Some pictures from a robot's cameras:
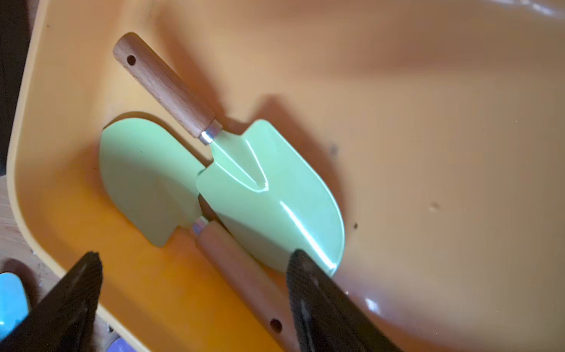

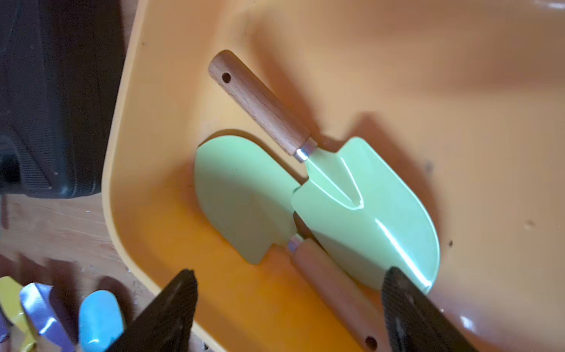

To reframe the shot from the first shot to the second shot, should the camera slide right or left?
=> left
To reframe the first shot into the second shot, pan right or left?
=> left
